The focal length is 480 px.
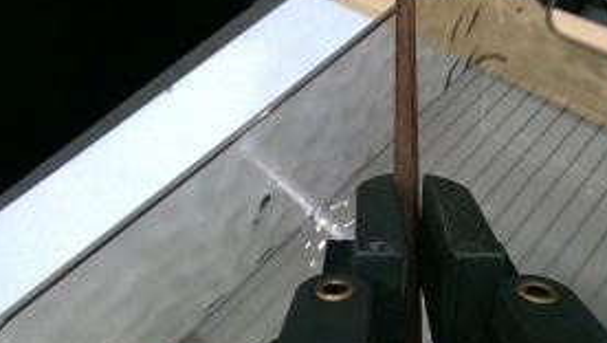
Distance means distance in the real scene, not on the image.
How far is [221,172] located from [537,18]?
0.574 ft

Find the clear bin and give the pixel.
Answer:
(599, 201)

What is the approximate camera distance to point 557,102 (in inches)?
9.40

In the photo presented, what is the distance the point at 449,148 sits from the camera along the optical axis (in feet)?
0.78

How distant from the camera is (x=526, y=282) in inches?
2.60

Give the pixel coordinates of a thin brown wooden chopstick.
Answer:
(405,56)

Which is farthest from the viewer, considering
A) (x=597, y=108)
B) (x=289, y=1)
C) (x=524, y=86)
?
(x=289, y=1)

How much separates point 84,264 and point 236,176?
58 millimetres

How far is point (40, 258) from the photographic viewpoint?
26.1 cm

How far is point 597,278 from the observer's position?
0.18m

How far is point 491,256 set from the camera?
0.229 ft

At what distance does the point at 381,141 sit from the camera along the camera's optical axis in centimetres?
24.3

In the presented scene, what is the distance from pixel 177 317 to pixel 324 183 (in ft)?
0.28

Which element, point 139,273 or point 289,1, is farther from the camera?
point 289,1

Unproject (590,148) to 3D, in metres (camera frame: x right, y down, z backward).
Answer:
(0.140, -0.011, -0.218)

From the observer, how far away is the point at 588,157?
216mm

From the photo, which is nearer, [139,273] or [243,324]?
[139,273]

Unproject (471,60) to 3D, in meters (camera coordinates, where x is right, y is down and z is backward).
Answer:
(0.097, -0.064, -0.266)

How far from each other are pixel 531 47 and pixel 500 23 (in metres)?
0.02
